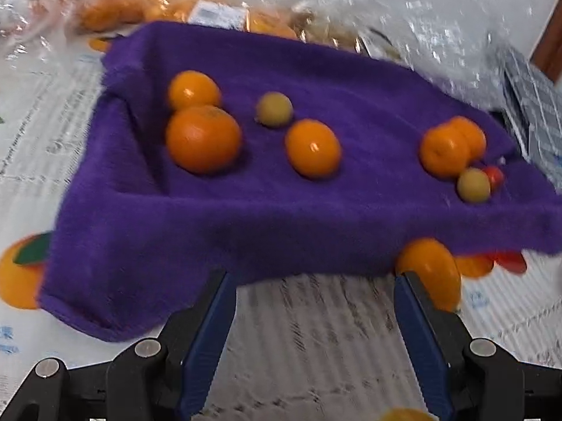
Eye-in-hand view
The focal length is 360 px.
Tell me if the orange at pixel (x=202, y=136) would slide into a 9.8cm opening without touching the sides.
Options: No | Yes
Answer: Yes
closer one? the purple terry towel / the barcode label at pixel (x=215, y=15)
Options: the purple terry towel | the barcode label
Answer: the purple terry towel
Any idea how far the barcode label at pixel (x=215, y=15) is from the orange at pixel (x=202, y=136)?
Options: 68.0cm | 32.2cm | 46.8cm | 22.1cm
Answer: 22.1cm
